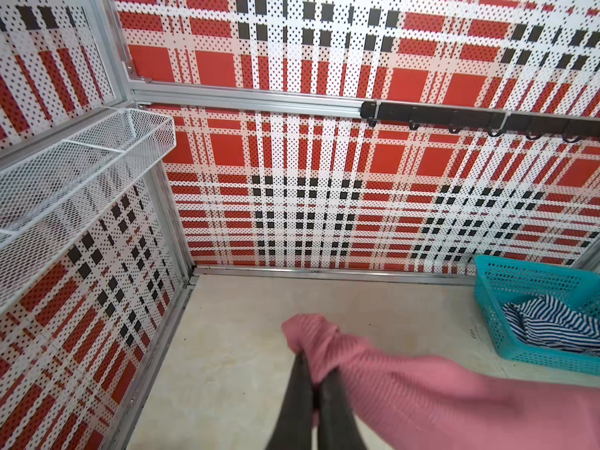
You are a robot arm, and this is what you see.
depth at point (x=224, y=16) - 0.42m
point (x=159, y=119) depth - 0.47m
the teal basket seen at (x=514, y=288) rearward offset from point (x=490, y=164) - 0.12m
straight-line distance the teal basket seen at (x=514, y=288) to point (x=490, y=164) - 0.37m
point (x=33, y=147) camera distance - 0.33m
